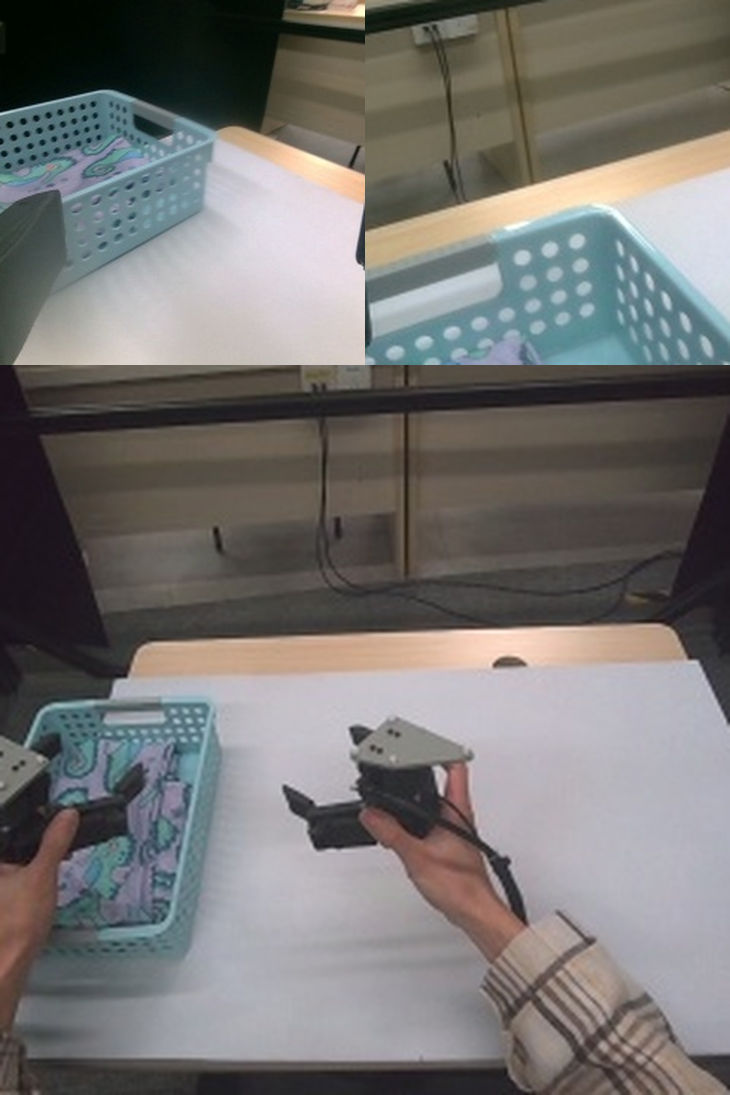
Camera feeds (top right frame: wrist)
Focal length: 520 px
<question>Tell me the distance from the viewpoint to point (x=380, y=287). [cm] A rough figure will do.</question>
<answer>Roughly 25 cm.</answer>
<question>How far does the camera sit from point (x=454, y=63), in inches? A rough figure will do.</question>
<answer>Roughly 55 in.</answer>
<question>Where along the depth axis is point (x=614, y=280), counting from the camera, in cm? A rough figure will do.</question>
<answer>Roughly 28 cm.</answer>
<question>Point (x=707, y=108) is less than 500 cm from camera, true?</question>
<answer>Yes.</answer>
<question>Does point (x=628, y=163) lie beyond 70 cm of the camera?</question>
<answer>No.</answer>
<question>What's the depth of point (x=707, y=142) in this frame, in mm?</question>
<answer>Roughly 559 mm.</answer>
